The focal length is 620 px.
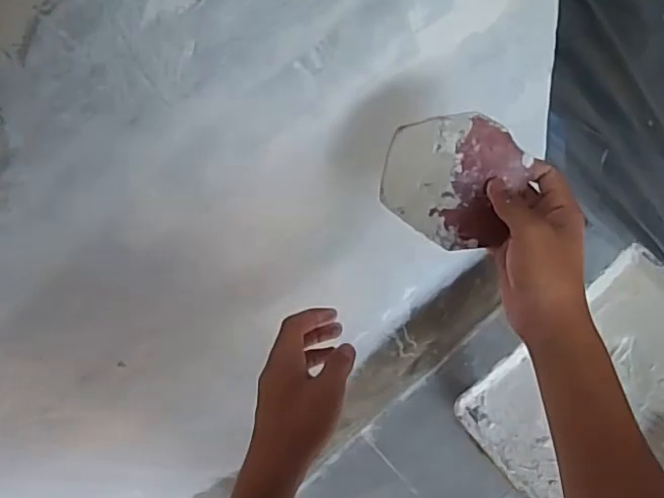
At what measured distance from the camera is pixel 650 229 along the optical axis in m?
1.032

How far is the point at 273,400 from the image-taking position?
1.374 feet

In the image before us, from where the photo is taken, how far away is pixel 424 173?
44.3cm

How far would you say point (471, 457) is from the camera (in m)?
1.209

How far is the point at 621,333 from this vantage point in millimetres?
805

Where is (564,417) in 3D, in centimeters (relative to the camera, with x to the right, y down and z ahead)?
(15.0, 10.8, 37.1)

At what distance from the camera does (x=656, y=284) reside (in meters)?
0.784

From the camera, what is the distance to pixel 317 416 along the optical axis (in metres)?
0.404

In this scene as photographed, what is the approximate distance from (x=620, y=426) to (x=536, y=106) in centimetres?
46.5

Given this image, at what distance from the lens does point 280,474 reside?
0.385 metres

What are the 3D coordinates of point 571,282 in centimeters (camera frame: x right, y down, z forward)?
(15.5, 2.0, 38.3)

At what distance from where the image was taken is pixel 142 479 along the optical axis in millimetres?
720

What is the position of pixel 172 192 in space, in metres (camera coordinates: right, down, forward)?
(-0.111, -0.040, 0.421)
